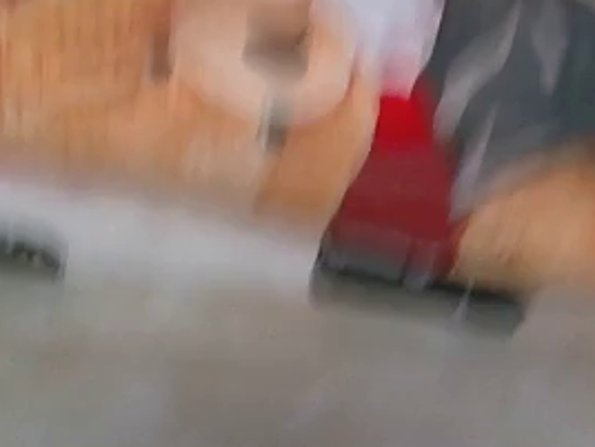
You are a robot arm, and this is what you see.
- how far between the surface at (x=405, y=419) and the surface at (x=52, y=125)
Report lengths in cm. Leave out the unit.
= 12.4
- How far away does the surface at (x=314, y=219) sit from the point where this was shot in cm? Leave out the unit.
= 23.4
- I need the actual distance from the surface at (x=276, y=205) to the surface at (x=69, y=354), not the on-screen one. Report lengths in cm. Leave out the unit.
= 8.3
